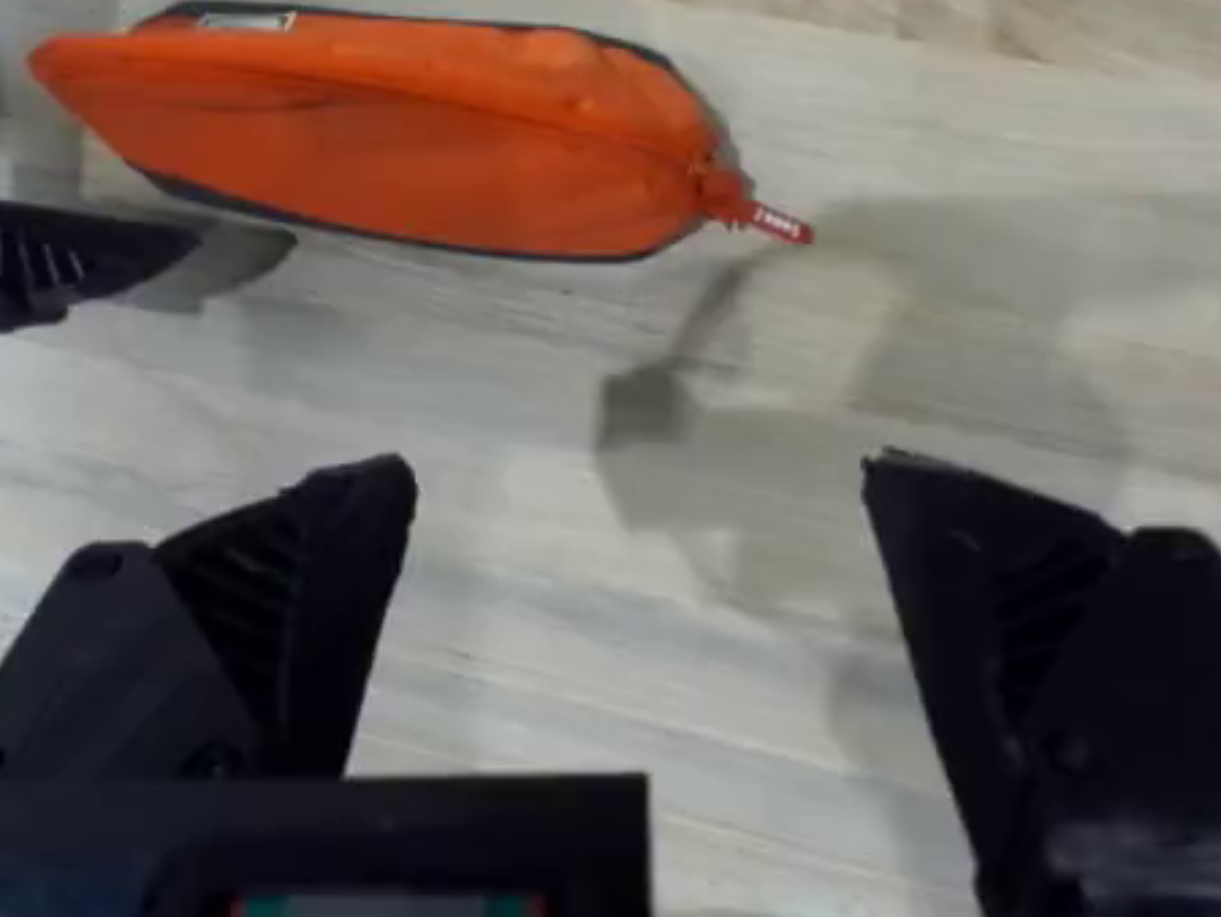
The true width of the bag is 7.3 centimetres.
